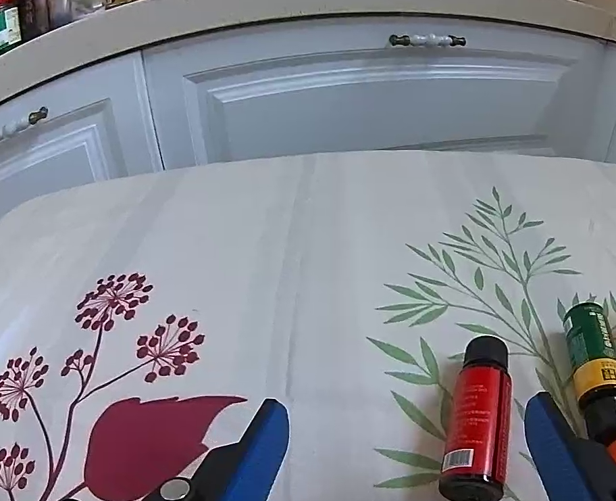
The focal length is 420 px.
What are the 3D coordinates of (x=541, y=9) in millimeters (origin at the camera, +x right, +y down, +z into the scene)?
(344, -411, 514)

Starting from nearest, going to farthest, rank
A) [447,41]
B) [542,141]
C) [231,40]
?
[231,40] → [447,41] → [542,141]

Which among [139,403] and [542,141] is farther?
[542,141]

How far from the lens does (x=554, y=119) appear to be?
0.664 m

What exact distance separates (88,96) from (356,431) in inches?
20.32

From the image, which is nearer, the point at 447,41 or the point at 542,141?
the point at 447,41

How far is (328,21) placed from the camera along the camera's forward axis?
496 mm

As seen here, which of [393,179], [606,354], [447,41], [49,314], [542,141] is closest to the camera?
[606,354]

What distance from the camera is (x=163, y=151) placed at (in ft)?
1.805

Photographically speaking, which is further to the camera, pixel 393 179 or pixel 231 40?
pixel 231 40

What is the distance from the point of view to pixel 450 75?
0.578 m

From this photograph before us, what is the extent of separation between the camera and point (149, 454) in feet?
0.506

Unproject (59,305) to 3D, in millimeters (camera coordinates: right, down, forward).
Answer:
(-173, 30, 245)

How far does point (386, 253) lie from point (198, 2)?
1.336 feet

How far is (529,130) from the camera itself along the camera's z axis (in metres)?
0.668

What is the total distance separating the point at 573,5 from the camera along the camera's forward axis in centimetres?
51.2

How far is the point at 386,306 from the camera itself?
0.209 meters

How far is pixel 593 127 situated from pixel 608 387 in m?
0.785

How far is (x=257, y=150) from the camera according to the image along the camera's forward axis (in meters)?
0.583

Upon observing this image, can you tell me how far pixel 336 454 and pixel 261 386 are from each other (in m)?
0.048

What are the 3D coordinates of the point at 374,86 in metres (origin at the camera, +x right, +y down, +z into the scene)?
(0.086, -0.240, 0.566)

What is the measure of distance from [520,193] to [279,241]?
19.0cm

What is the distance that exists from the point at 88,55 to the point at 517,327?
1.774 ft
